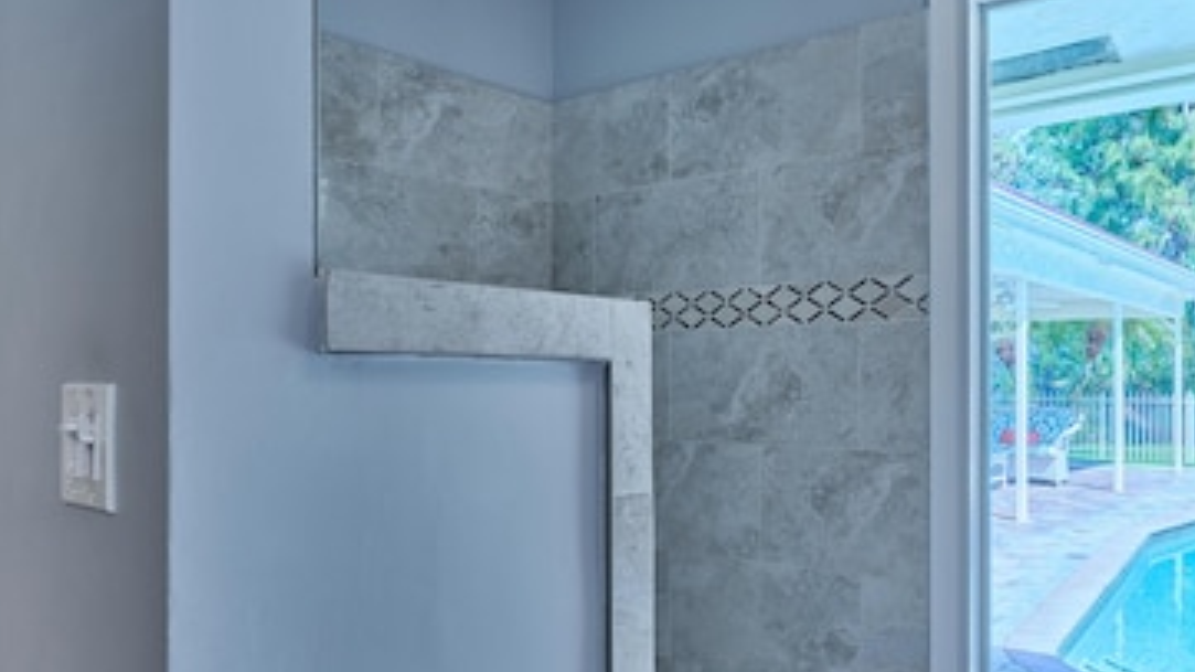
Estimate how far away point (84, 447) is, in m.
1.010
